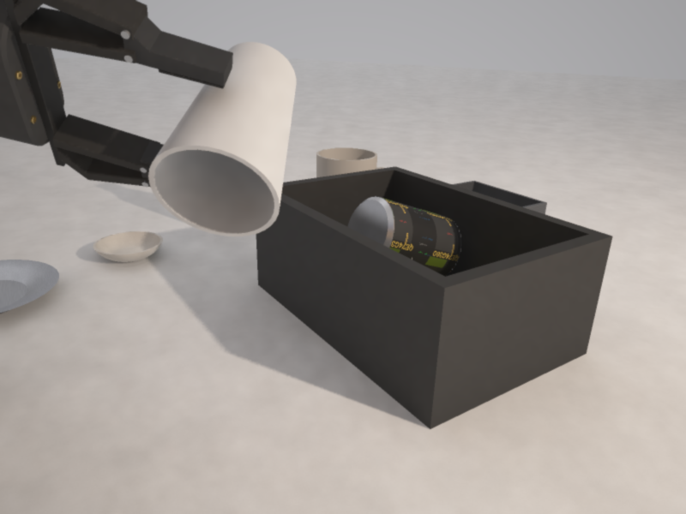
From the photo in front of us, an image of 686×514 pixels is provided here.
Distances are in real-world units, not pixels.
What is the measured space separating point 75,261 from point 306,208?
35.4cm

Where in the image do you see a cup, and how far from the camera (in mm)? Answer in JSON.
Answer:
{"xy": [238, 134], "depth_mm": 300}

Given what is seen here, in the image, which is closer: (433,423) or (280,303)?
(433,423)

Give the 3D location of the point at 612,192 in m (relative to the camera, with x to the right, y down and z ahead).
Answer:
(0.527, -0.127, 1.065)

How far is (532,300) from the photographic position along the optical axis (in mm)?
437

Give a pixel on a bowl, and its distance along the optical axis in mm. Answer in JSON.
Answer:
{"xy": [128, 246], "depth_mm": 737}

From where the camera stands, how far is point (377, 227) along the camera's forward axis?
0.548 m

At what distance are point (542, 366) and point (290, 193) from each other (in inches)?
12.50

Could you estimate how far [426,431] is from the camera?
0.415m

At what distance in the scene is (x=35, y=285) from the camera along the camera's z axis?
0.611 metres

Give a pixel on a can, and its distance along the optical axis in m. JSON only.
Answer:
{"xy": [410, 232], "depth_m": 0.549}

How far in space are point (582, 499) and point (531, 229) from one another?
0.837 ft

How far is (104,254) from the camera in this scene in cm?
67.4

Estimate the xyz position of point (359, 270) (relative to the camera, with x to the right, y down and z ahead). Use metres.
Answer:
(0.014, 0.011, 0.455)

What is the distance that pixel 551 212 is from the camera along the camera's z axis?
3.076ft

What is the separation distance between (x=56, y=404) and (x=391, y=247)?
0.322m

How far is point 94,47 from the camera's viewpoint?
29.9 cm

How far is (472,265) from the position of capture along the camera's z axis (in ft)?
1.982

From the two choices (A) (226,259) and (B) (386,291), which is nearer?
(B) (386,291)
